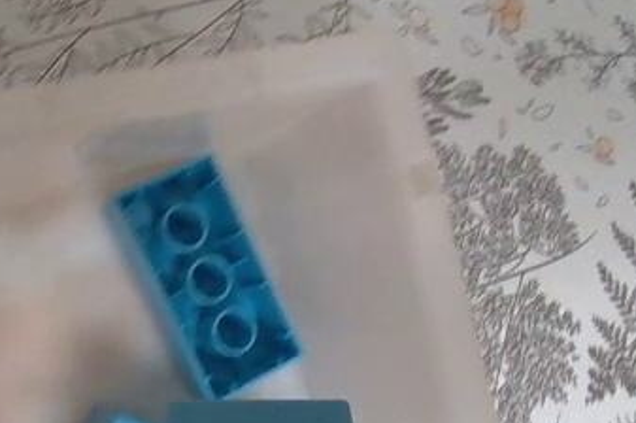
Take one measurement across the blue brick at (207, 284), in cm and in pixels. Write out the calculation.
Real size ≈ 6.2 cm
Edge pixels: (158, 178), (252, 380)
Size in pixels = √((252 − 158)² + (380 − 178)²) = 223 px
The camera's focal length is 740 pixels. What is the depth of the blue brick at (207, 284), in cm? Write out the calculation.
Depth = focal length × real size / size in pixels = 740 × 6.2 / 223 = 20.6 cm
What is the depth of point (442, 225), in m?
0.167
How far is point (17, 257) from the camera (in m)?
0.212
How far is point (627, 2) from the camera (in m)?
0.295
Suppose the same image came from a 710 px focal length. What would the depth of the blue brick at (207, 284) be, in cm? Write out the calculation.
Depth = focal length × real size / size in pixels = 710 × 6.2 / 223 = 19.7 cm
